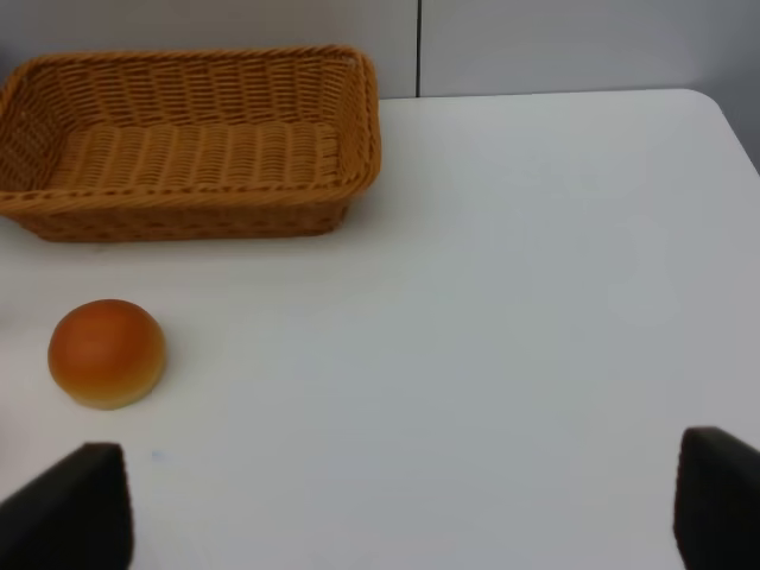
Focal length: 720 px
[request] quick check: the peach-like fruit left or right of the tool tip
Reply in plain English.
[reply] Left.
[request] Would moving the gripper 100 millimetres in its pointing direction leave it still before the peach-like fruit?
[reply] yes
